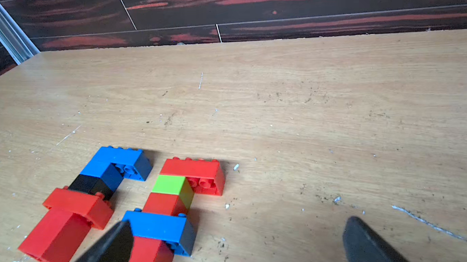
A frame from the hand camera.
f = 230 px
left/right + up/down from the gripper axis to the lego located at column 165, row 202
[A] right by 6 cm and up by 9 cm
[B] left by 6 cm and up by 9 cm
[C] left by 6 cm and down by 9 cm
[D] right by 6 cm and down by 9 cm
C
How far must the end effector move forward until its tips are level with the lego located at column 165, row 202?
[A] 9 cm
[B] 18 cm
A
